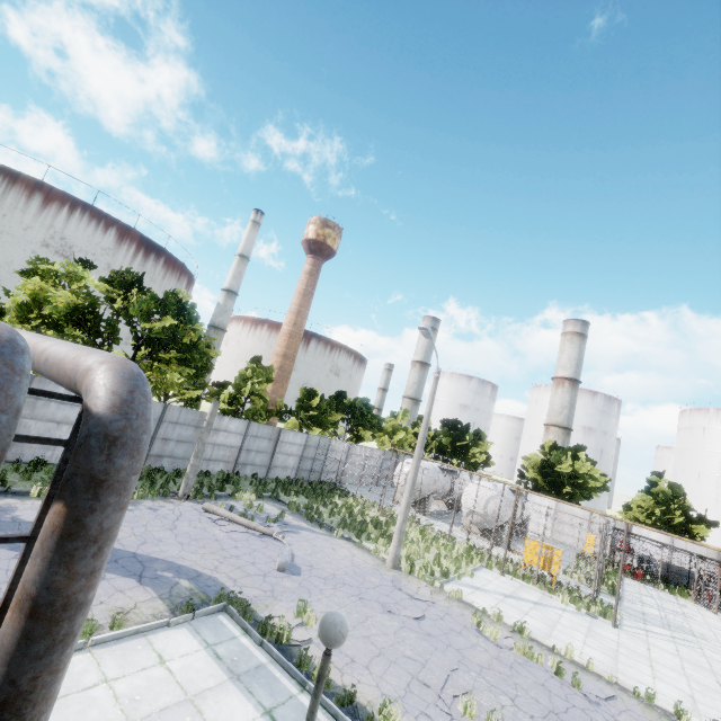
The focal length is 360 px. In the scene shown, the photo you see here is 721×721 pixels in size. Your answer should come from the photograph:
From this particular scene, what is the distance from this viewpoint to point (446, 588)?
14.5 meters

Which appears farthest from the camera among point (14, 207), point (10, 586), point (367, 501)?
point (14, 207)

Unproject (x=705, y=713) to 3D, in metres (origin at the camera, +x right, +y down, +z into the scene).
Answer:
(10.30, 10.54, 10.76)

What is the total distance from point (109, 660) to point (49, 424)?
44.1 ft

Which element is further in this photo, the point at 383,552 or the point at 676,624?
the point at 676,624

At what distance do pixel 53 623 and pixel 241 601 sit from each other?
302 inches

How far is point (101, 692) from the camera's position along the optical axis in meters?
6.03

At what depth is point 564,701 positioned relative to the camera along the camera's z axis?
941 centimetres

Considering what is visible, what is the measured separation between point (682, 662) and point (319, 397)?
26378 millimetres

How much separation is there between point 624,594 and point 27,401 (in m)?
33.5

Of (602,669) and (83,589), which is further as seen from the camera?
(602,669)

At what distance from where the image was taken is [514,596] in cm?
1617

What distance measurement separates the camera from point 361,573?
1391cm

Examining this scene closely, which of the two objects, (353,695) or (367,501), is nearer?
(353,695)

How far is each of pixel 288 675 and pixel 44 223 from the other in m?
81.6

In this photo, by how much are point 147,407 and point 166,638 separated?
7.08 m

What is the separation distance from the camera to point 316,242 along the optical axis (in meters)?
70.6

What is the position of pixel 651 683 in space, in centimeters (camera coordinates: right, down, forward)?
(945, 1047, 1170)

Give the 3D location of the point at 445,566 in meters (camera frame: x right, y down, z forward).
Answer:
(4.06, 9.81, 17.20)

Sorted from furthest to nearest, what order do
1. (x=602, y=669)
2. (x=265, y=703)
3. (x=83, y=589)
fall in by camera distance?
(x=602, y=669), (x=265, y=703), (x=83, y=589)

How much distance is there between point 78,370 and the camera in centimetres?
382

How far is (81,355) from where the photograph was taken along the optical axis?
4082 mm

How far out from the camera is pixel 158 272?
255ft
